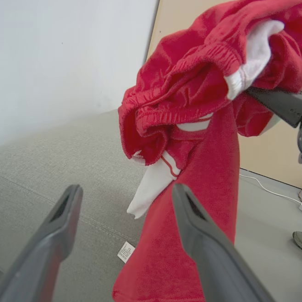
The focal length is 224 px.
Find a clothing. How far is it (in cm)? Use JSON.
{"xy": [194, 90], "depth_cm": 19.9}
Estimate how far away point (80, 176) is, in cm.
43.1
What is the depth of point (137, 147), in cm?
26.2
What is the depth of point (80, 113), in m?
1.11
